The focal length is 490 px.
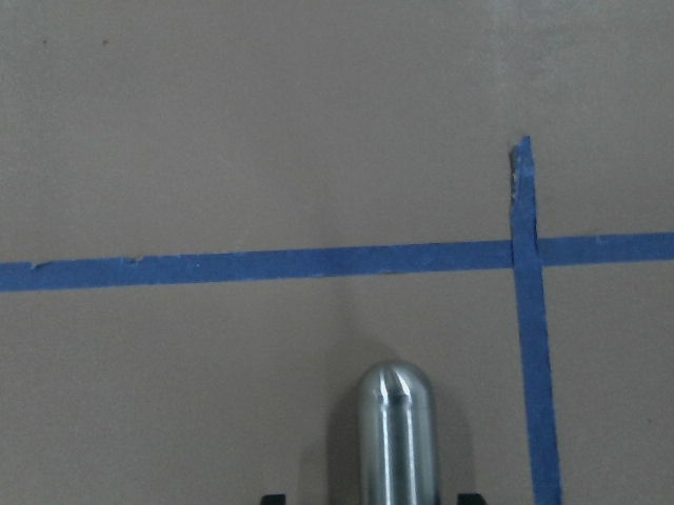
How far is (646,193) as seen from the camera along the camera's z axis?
6.82 inches

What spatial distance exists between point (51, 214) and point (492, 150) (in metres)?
0.15

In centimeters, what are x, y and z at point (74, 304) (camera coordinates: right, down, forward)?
(-8.8, 1.7, 16.4)

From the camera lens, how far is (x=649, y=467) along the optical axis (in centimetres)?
16.4

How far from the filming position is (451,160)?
17.2 cm

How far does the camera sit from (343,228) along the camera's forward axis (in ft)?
0.55

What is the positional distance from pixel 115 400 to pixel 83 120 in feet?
0.32

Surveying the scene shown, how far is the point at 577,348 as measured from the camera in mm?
167

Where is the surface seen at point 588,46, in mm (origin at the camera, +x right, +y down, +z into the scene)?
(91, -76, 177)

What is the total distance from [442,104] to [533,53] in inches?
1.52

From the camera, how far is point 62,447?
0.16 meters

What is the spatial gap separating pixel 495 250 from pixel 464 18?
0.279 ft

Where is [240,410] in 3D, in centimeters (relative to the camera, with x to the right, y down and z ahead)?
(-3.2, 5.2, 16.2)

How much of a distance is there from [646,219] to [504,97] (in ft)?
0.22

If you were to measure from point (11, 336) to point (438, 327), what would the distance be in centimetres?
14.3

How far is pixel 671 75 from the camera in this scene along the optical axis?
6.98 inches

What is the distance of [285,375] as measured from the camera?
16.4cm

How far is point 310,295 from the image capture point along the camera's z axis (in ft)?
0.55
